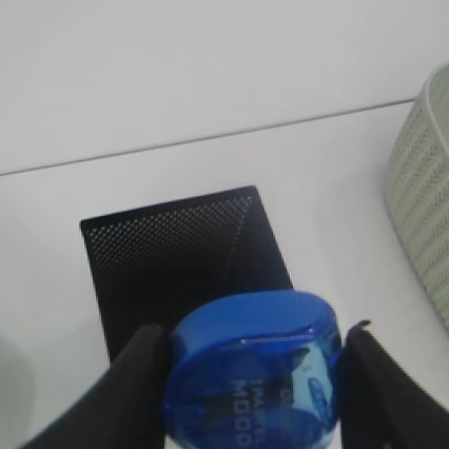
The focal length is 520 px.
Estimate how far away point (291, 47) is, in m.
0.399
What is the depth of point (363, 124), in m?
0.379
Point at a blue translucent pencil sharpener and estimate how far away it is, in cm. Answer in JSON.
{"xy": [250, 391], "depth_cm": 10.2}
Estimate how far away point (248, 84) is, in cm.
37.5
